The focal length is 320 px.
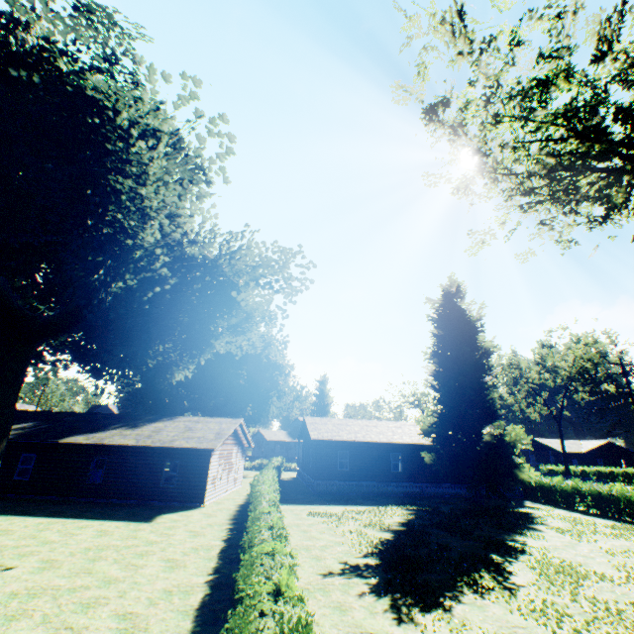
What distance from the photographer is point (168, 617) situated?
25.7ft

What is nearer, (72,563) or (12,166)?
(72,563)

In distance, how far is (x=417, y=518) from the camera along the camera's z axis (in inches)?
781

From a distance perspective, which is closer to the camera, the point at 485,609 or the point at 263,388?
the point at 485,609

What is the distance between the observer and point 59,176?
12172 millimetres

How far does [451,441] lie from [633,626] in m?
20.5

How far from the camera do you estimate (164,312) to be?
59.7 ft

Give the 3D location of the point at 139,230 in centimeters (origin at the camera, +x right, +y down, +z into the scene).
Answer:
(-722, -352, 1287)

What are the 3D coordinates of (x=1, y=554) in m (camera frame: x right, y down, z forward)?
(-11.34, 8.53, 11.39)

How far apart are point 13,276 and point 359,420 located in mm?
31388

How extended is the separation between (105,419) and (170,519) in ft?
42.7

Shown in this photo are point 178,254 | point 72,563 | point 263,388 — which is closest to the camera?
point 72,563

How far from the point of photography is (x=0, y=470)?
21500mm

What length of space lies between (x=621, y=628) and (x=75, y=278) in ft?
68.0

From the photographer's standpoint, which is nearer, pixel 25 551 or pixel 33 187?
pixel 25 551

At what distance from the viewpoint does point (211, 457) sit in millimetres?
21578

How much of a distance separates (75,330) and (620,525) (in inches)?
1399

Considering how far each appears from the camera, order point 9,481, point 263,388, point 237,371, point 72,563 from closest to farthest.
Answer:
point 72,563, point 9,481, point 237,371, point 263,388

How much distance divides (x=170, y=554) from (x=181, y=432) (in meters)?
12.1

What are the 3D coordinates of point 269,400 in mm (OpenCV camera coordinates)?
(-6554, 11660, 44156)

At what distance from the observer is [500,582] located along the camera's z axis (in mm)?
10680

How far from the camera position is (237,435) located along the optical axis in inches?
1099

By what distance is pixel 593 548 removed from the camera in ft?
49.7
